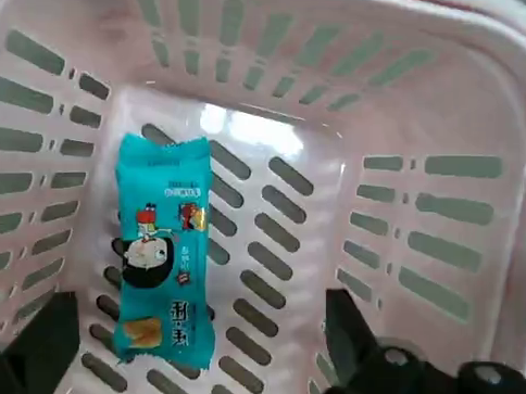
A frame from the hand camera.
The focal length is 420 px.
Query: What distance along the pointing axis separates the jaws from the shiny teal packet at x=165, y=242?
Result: about 72 mm
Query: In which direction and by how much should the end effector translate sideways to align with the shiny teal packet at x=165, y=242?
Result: 26 mm left
